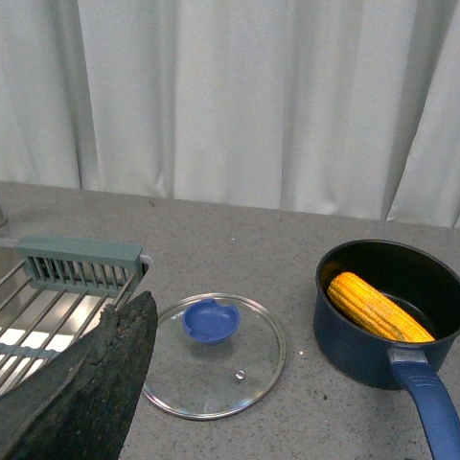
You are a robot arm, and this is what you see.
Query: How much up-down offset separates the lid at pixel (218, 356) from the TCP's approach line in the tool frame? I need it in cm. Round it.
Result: down 27 centimetres
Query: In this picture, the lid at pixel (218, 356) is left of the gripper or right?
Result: left
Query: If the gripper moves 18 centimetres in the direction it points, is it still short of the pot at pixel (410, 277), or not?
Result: yes
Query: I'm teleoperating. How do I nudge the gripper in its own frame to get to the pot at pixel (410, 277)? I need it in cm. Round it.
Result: right 16 centimetres, down 23 centimetres, forward 33 centimetres
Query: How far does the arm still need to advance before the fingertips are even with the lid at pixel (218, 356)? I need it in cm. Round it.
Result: approximately 23 centimetres
